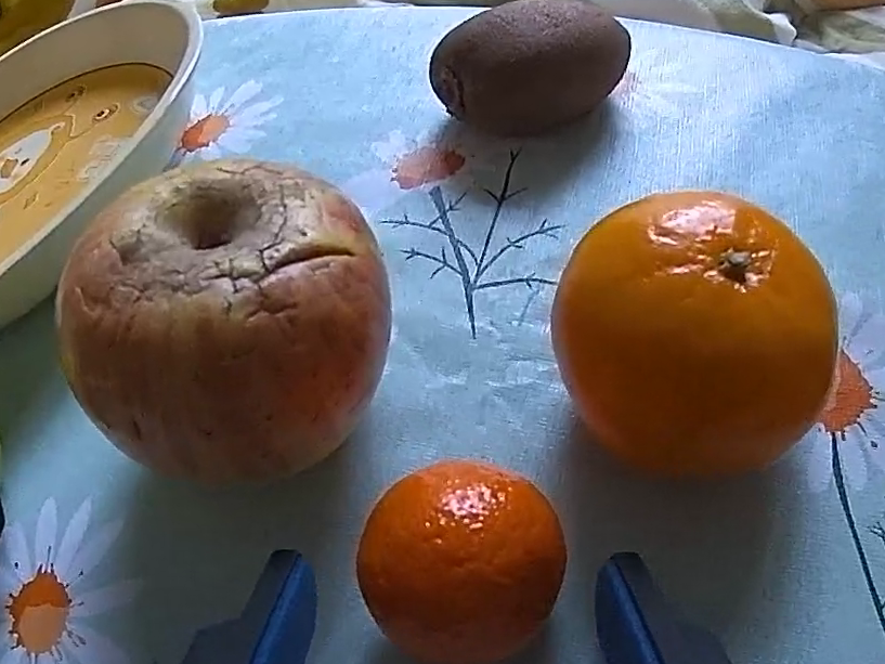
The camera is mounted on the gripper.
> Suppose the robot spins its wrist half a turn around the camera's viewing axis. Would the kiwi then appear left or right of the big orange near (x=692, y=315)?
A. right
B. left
A.
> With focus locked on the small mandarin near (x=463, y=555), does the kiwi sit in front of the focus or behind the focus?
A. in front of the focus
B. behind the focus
B.
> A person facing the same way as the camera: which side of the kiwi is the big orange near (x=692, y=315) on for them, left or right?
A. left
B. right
B.
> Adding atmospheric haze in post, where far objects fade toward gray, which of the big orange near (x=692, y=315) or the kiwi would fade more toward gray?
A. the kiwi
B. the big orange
A.
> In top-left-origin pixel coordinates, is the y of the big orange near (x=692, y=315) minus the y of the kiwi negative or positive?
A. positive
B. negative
A.
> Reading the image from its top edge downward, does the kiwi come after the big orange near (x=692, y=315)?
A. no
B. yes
A.
